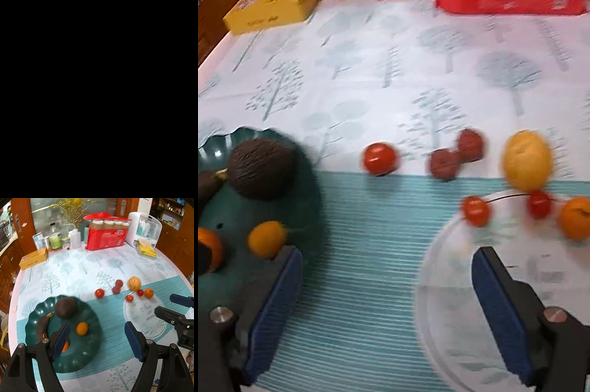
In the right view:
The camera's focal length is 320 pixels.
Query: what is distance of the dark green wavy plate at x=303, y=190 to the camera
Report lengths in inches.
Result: About 11.9 inches
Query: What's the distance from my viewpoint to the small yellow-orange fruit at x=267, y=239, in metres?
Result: About 0.265 metres
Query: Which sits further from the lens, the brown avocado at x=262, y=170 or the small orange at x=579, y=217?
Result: The brown avocado
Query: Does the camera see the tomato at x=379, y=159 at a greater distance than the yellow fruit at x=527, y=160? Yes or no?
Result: Yes
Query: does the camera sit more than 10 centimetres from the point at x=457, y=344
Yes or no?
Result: Yes
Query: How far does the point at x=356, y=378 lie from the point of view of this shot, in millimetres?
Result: About 227 millimetres
